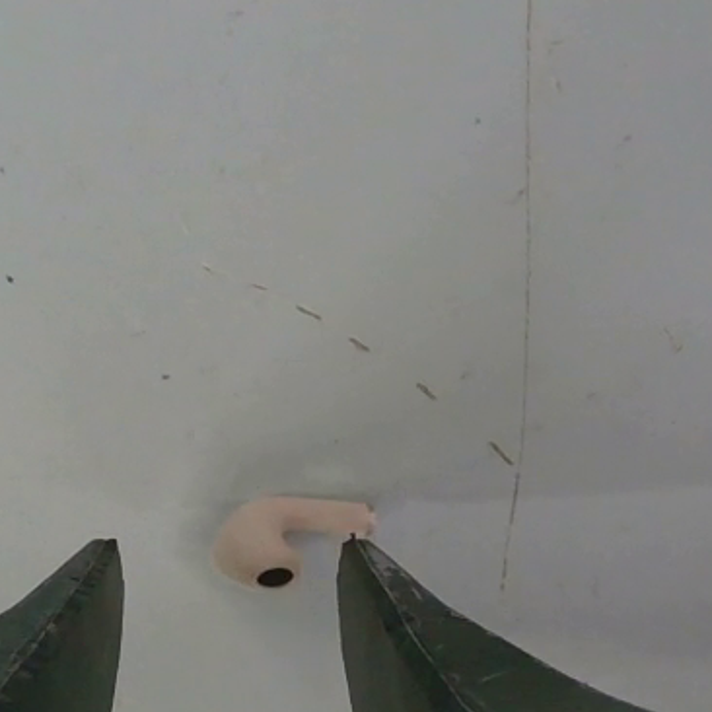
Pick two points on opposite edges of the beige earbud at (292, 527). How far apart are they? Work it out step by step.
Real size ~ 2.7 cm
Edges: (221, 571), (338, 500)
Apparent size = sqrt((338 - 221)**2 + (571 - 500)**2) = 137 px
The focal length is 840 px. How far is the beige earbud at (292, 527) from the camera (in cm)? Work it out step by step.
Distance from the camera = focal length * real size / apparent size = 840 * 2.7 / 137 = 16.6 cm
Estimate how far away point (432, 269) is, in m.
0.15
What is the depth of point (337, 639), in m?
0.17
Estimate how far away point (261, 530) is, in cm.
16.3
